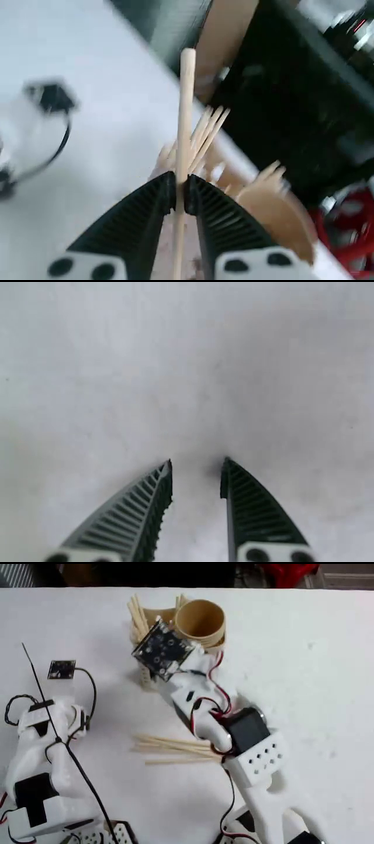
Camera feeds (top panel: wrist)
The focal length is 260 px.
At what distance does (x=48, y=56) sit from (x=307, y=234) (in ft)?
1.436

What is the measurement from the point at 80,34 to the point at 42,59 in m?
0.101

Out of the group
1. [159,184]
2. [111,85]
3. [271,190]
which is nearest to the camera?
[159,184]

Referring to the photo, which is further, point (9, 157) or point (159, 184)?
point (9, 157)

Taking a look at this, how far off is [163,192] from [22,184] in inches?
10.65

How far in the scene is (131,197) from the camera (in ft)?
0.364

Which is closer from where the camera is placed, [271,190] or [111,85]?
[271,190]

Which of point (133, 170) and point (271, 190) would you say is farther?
point (133, 170)

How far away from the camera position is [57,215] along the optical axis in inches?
12.10

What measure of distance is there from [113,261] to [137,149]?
12.85 inches

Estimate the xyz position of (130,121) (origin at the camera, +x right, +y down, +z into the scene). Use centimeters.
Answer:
(-9.9, -3.1, 42.0)

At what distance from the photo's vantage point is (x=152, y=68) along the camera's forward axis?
51.5 centimetres

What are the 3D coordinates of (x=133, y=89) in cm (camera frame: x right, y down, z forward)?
(-10.2, -8.9, 46.2)

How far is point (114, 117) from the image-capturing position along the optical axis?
0.412 meters

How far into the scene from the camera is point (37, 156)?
33.3 centimetres

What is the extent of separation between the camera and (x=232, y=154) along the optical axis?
47.3 cm

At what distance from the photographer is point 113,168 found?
366mm

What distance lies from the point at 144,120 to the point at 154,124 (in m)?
0.018

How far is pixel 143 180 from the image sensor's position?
0.374 m

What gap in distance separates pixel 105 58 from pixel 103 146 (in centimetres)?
18.8

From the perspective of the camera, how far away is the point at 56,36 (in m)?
0.455

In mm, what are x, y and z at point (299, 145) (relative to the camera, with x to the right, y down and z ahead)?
(272, 14, 672)

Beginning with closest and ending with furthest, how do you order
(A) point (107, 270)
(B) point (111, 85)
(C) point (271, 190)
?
1. (A) point (107, 270)
2. (C) point (271, 190)
3. (B) point (111, 85)
